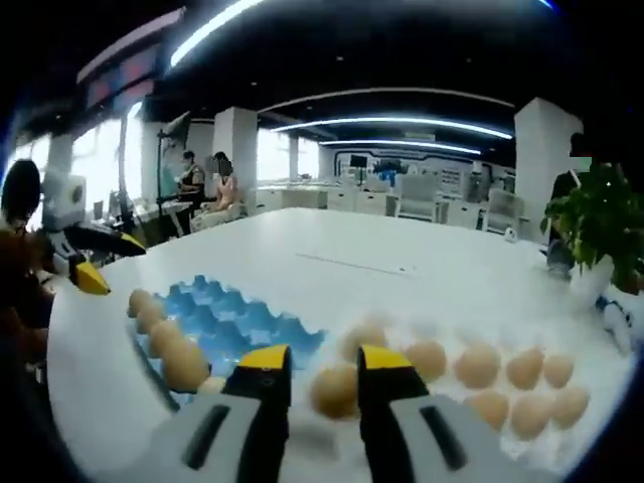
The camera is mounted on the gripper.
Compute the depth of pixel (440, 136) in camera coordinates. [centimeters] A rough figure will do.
around 497 cm
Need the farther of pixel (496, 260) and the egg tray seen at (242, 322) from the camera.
pixel (496, 260)
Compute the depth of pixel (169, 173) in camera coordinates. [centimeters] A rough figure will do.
around 136 cm
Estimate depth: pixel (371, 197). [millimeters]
around 2497 mm
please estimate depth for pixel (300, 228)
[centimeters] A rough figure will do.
around 71 cm
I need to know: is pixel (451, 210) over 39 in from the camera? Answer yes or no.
yes
